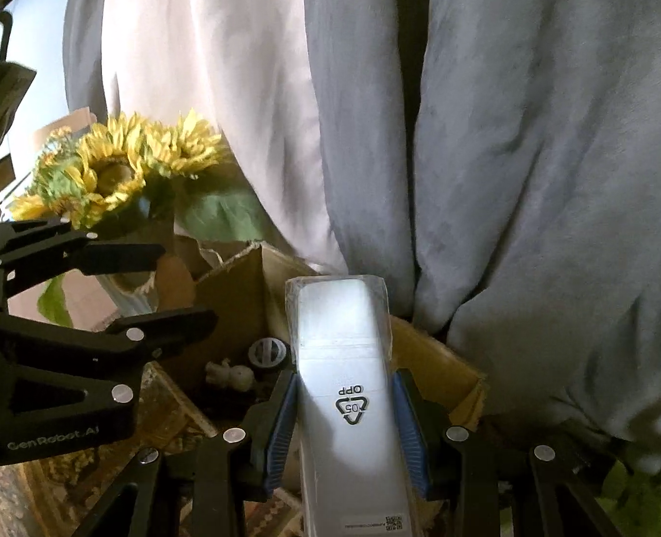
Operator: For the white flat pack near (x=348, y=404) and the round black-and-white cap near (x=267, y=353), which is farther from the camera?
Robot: The round black-and-white cap is further away.
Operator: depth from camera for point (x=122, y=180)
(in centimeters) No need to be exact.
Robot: It's roughly 24 cm from the lens.
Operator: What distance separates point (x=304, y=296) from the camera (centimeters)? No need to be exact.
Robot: It's 14 cm away.
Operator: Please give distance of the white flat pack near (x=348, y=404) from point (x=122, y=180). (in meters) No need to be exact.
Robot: The distance is about 0.29 m.
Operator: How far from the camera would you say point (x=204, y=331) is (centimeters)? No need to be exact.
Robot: That's 13 cm.
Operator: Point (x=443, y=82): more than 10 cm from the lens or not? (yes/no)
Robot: Yes
